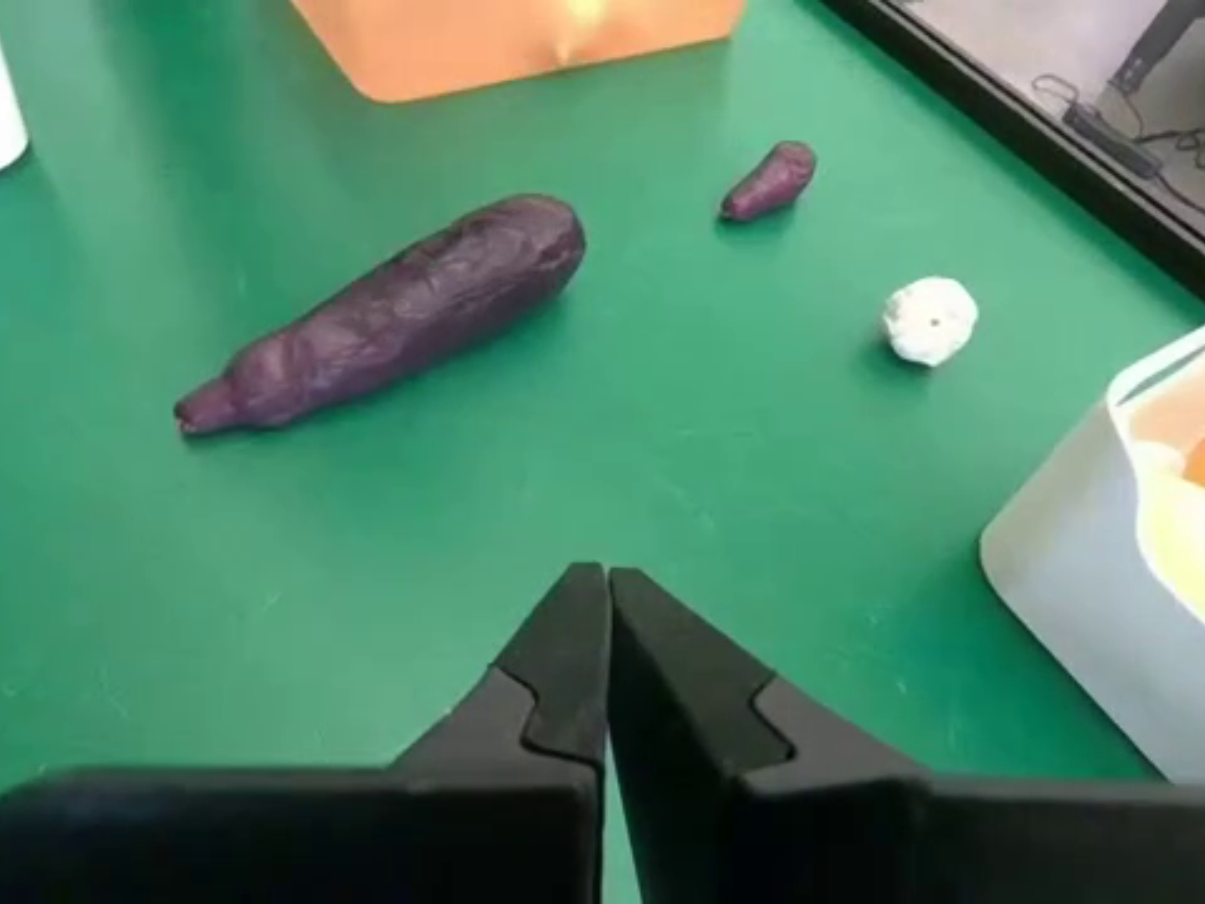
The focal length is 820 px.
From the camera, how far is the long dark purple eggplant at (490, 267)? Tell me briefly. Approximately 28.8 cm.
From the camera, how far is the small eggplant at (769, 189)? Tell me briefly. Approximately 36.9 cm.
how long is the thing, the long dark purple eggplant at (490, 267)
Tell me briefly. It's 15.8 cm long.
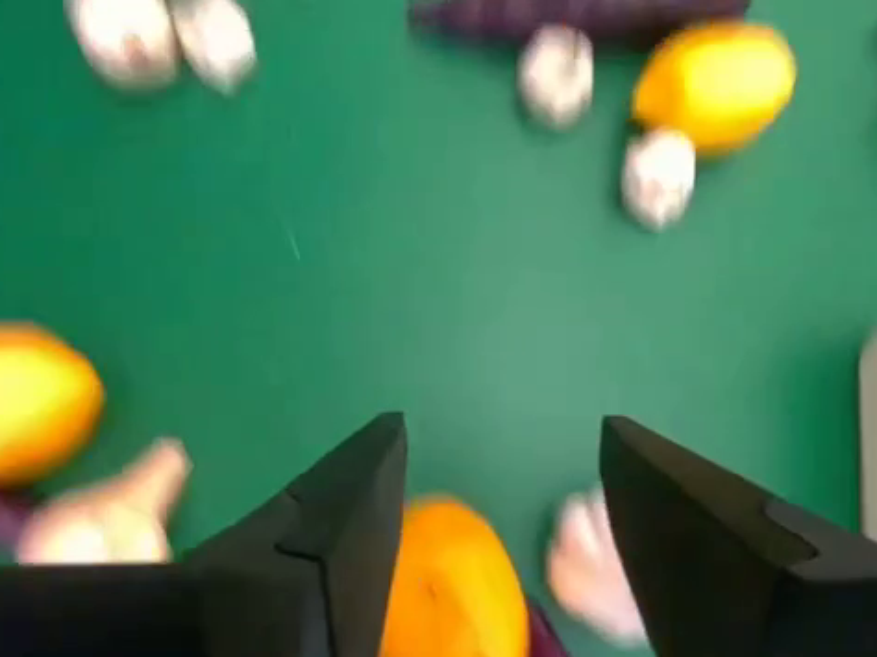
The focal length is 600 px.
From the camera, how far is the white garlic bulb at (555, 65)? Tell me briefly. Approximately 26.9 cm.
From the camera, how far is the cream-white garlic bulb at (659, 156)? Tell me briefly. Approximately 25.4 cm.
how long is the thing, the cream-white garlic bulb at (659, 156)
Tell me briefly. It's 4.3 cm long.
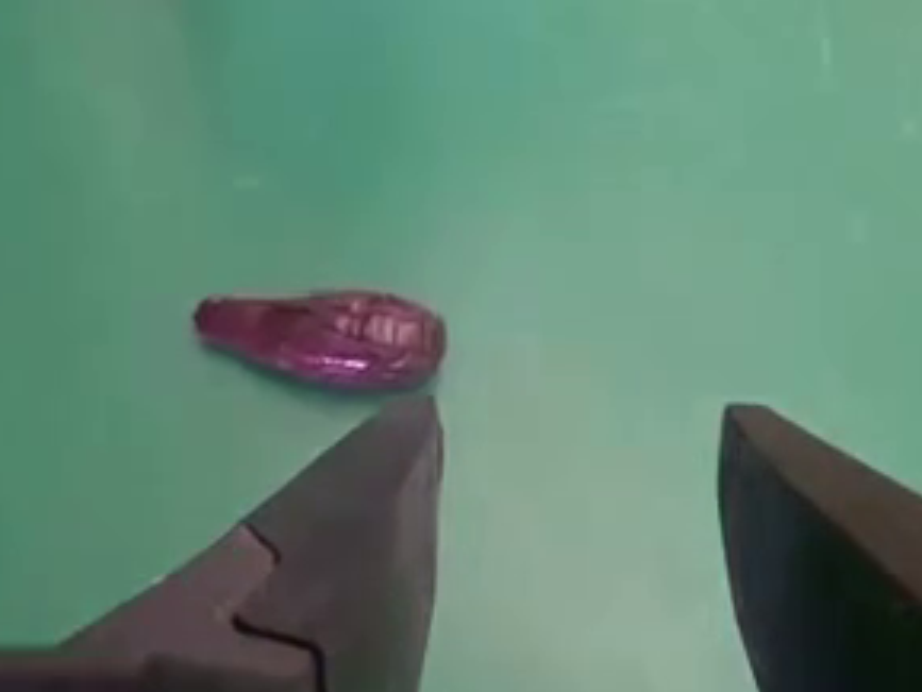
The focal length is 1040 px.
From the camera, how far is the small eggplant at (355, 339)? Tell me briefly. Approximately 24.1 cm.
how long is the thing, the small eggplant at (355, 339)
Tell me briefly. It's 5.9 cm long.
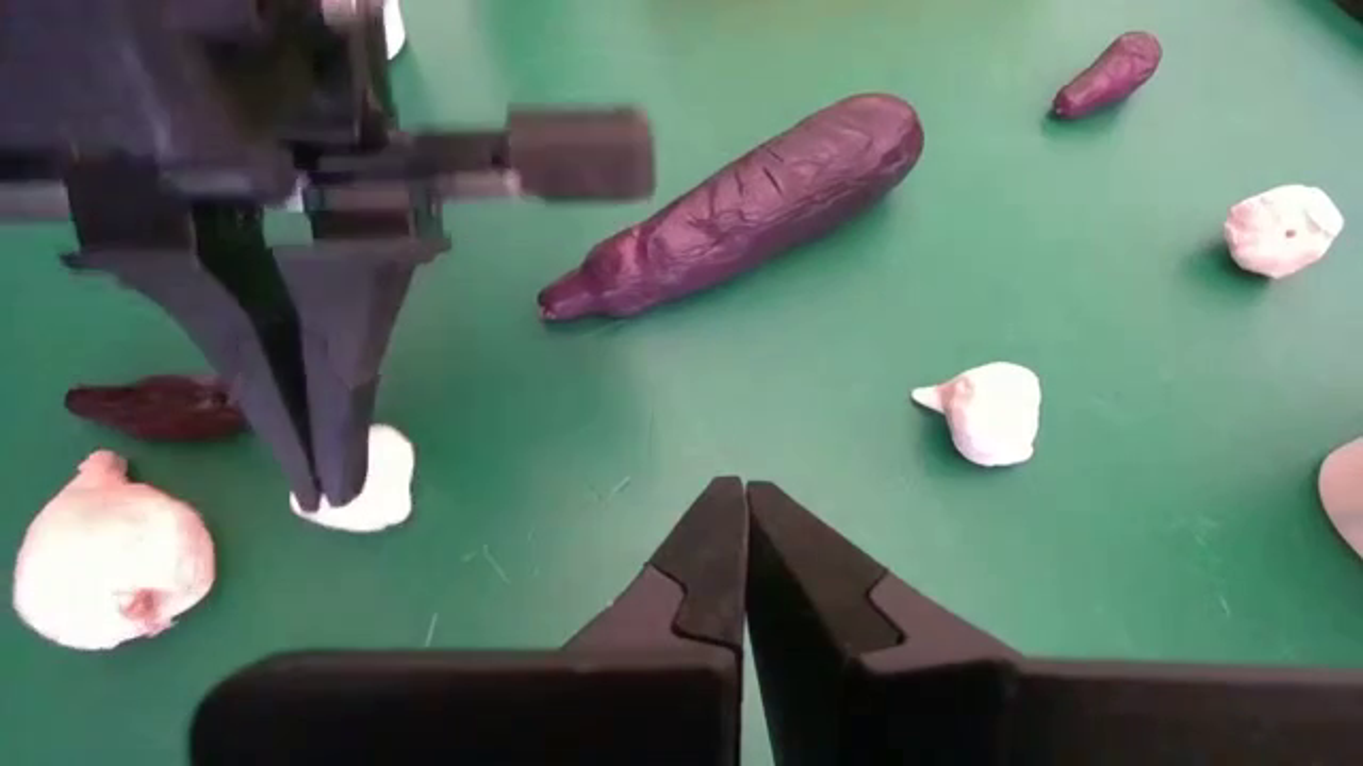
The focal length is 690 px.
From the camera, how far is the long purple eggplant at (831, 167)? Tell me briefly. Approximately 25.1 cm.
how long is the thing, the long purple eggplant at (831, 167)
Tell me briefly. It's 14.8 cm long.
